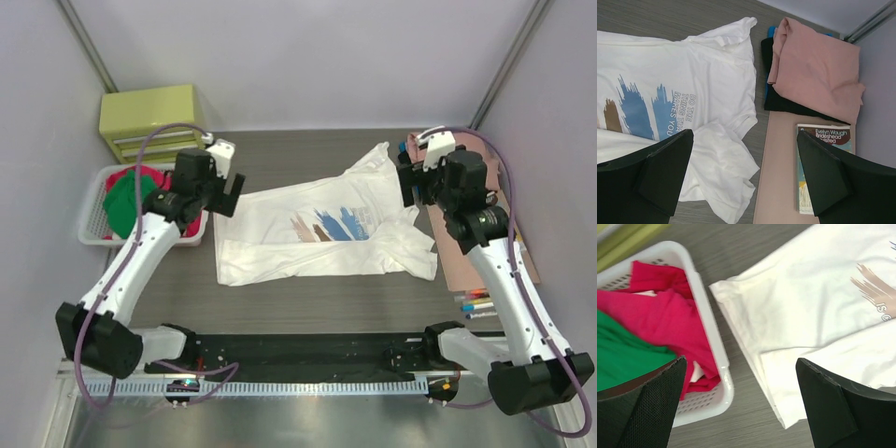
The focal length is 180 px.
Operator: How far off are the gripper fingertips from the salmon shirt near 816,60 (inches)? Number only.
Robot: 15.0
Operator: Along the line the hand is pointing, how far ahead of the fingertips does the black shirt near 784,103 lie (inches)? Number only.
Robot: 8.2
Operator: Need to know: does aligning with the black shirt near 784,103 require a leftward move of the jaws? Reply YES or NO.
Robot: NO
